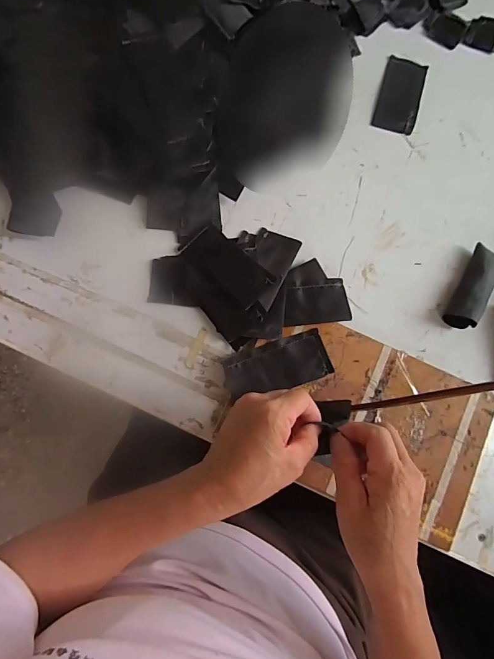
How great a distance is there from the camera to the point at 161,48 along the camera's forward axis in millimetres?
398

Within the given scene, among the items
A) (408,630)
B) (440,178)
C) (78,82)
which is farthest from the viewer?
(440,178)

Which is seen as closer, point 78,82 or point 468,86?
point 78,82

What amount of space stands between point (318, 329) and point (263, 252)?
0.114 metres

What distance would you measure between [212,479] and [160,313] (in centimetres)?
22.3

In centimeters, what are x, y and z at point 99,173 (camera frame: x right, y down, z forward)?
(-17.6, -18.3, 42.1)

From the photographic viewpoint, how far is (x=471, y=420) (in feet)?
1.349

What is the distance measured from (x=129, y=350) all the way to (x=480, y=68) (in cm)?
62.3

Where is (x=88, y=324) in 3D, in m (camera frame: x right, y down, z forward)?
(-0.187, -0.005, 0.410)

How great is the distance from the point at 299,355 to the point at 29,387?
1.067 m

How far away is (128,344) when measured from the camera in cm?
40.9

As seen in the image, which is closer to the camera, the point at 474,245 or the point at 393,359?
the point at 393,359

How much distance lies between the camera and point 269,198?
18.41 inches

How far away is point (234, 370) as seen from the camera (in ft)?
1.301

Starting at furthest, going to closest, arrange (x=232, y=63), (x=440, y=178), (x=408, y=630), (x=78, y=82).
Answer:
(x=440, y=178) > (x=232, y=63) > (x=78, y=82) > (x=408, y=630)

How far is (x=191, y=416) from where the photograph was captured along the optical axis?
39.4cm

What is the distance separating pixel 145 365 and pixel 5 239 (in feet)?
0.765

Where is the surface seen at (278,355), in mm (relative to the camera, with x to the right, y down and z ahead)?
(34, 30, 407)

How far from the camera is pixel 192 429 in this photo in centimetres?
39.1

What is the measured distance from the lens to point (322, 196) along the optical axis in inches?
18.74

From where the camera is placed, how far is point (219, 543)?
33.3cm

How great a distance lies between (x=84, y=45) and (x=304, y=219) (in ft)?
0.992

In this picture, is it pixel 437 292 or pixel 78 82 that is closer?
pixel 78 82
